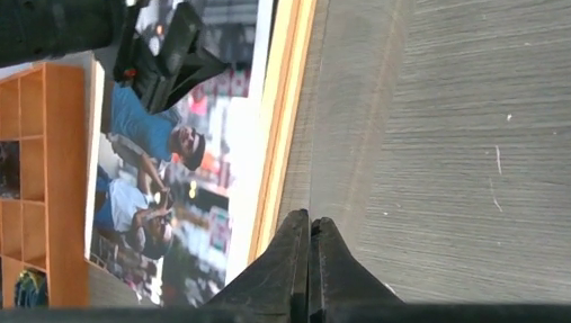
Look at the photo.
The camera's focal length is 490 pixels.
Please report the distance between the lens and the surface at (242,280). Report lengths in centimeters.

9.2cm

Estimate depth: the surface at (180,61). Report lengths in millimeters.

344mm

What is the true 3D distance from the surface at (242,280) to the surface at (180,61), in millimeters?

276mm

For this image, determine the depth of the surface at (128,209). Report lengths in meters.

0.563m

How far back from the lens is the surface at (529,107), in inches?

10.2in

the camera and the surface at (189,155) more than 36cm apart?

yep

